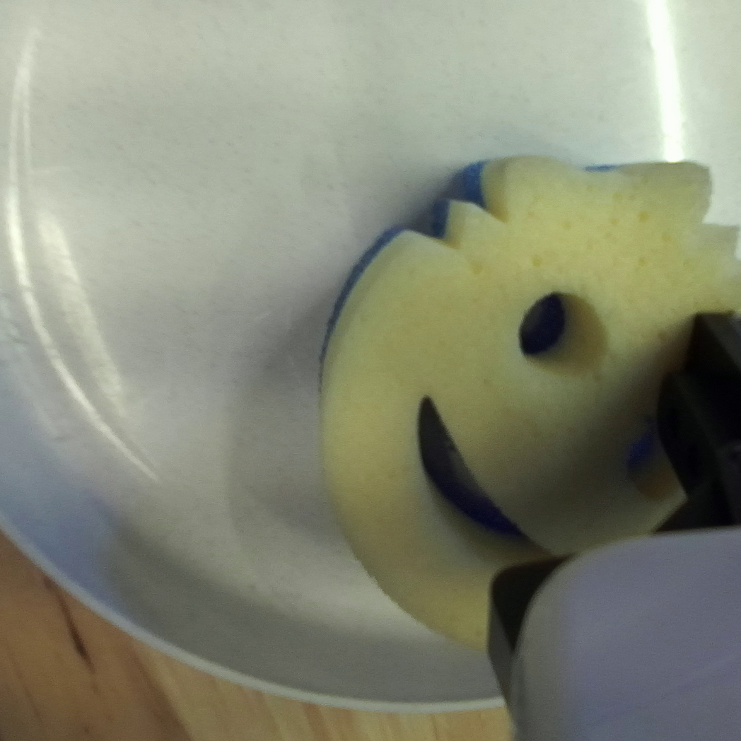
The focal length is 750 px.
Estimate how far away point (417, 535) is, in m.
0.152
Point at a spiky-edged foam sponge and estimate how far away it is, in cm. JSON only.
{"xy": [404, 346], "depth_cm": 14.3}
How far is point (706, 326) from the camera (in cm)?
14.5
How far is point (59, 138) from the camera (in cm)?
15.2
